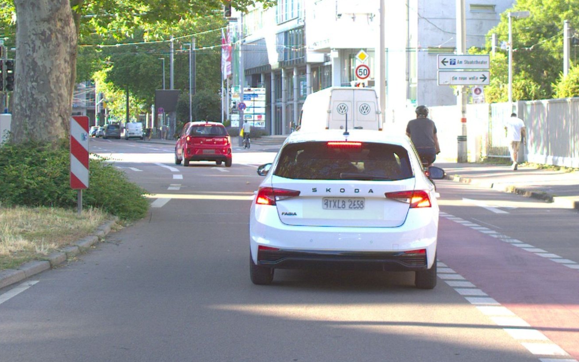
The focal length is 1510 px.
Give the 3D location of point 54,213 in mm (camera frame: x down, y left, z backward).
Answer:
(445, 3214, -20654)

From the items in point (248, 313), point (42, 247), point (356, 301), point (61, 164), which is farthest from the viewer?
point (61, 164)

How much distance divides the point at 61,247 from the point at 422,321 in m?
5.48

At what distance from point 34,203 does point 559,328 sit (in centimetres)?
1188

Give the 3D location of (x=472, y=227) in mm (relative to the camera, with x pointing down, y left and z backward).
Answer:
(681, -2672, -22145)

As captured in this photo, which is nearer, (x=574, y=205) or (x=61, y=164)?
(x=61, y=164)

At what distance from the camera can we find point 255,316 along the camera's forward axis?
11681 mm

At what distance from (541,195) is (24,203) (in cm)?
1400

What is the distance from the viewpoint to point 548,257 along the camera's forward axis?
1782cm

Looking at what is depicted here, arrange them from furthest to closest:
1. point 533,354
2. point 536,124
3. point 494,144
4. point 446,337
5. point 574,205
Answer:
point 494,144 > point 536,124 > point 574,205 > point 446,337 > point 533,354

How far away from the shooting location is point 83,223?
19.3 m

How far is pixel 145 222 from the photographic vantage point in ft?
69.7

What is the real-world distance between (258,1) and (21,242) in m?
17.2

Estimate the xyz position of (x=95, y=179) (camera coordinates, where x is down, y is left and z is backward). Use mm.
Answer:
(-26, 2687, -20877)

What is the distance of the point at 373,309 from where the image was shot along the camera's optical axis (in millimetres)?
12270

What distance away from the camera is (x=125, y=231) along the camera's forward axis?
1977cm

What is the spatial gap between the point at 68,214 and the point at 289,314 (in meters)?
9.52

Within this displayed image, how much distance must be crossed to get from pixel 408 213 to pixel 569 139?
31.0 metres

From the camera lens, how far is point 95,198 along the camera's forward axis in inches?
834

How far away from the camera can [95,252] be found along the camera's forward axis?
16746mm

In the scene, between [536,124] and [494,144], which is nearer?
[536,124]

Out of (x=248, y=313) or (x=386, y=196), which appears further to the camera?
(x=386, y=196)

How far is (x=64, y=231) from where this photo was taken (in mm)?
17870
